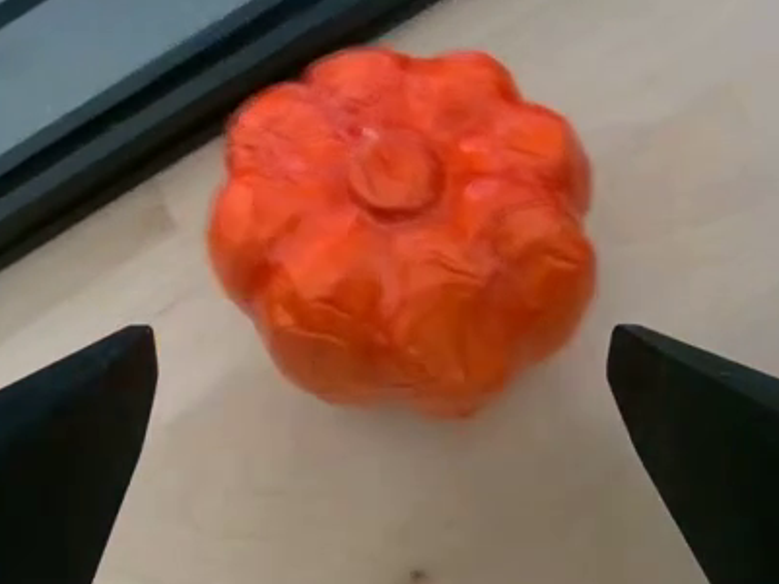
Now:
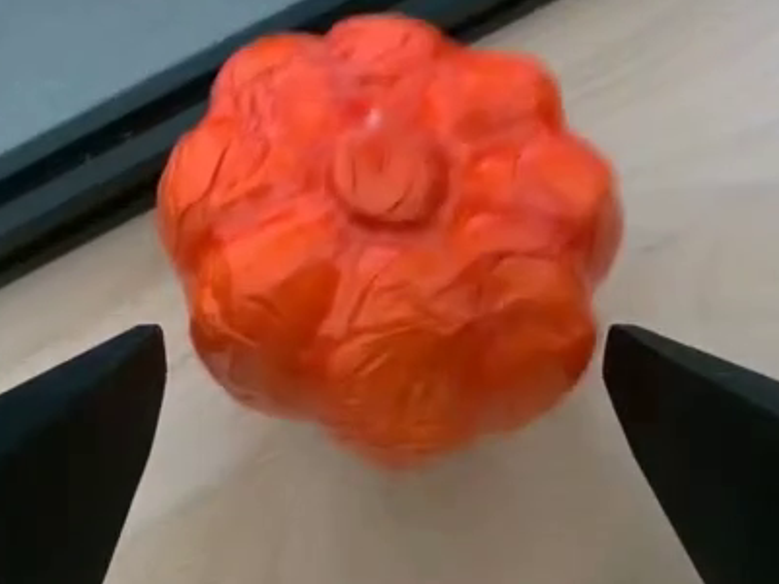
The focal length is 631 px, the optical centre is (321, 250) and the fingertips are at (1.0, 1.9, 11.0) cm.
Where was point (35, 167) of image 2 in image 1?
[27, 164]
